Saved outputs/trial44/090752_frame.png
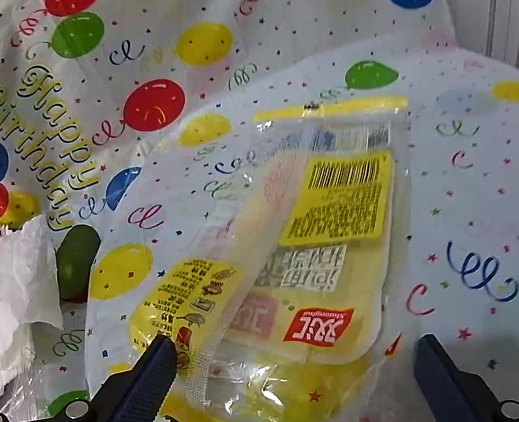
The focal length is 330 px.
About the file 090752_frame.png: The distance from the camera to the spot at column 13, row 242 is 0.186 m.
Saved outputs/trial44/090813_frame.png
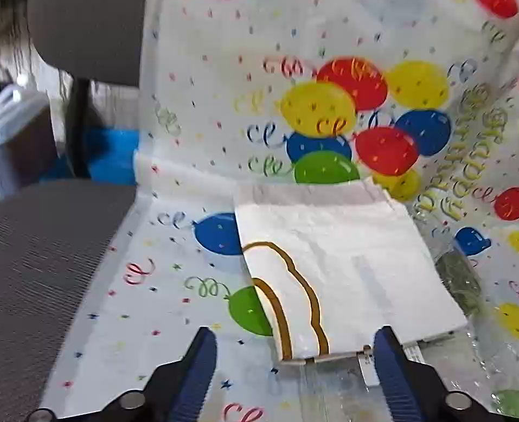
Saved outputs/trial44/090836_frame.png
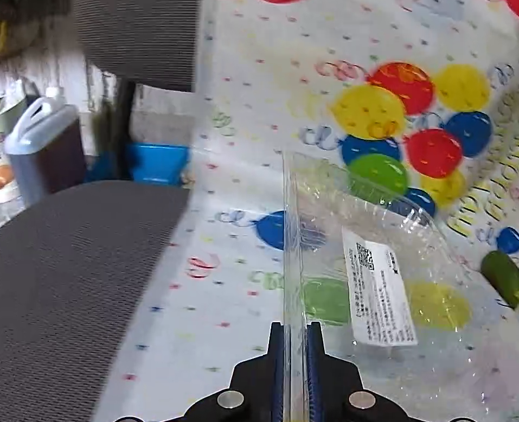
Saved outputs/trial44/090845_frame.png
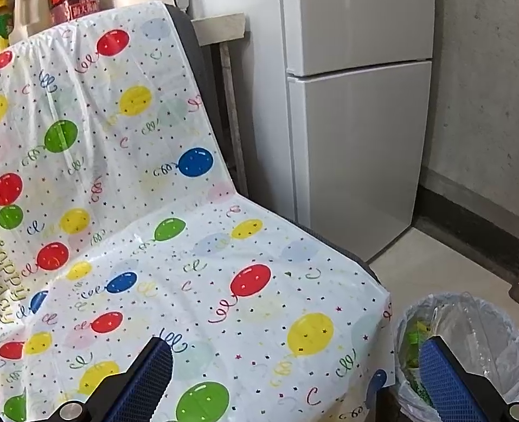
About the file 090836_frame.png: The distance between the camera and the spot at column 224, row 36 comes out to 0.230 m.
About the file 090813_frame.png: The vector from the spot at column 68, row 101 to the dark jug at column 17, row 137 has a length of 0.448 m.
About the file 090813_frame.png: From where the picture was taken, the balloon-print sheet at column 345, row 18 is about 0.195 m away.
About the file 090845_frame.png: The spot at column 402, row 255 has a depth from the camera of 1.012 m.
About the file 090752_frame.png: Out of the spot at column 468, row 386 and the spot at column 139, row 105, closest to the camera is the spot at column 468, row 386.
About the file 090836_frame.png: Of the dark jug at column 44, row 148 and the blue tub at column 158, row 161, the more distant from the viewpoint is the blue tub.
